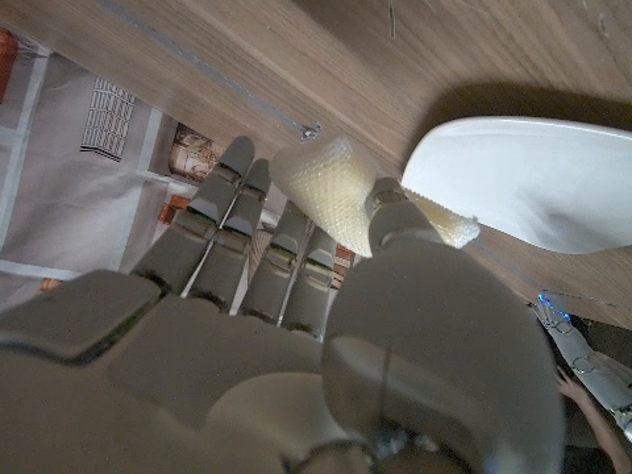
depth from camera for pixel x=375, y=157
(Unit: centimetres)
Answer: 36.7 cm
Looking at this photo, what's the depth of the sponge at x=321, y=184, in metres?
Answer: 0.129 m
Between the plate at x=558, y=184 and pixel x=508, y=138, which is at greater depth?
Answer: The plate at x=558, y=184
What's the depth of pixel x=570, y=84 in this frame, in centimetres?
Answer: 18.7 cm
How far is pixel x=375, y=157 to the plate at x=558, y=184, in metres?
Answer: 0.174 m
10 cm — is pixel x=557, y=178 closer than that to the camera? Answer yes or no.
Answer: No
